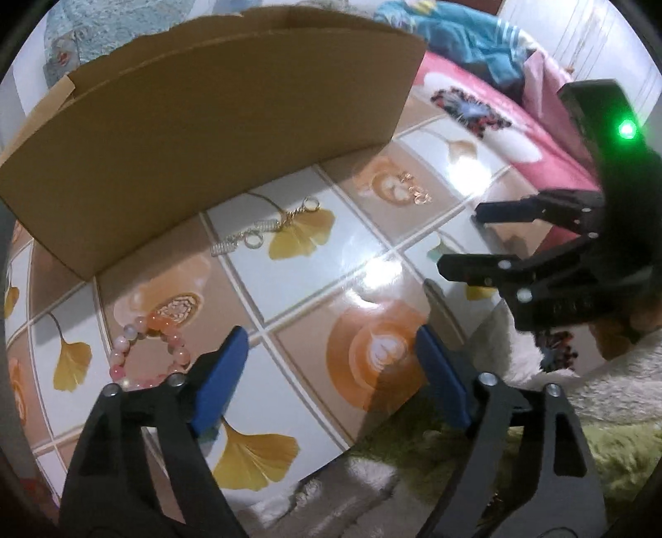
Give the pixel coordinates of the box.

(199, 124)

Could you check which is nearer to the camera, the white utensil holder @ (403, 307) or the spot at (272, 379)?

I can't find the white utensil holder in this picture.

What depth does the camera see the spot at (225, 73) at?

about 8.7 centimeters

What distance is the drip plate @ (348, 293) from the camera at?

I don't see the drip plate anywhere in the frame.

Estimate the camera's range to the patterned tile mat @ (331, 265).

about 15.3 centimeters

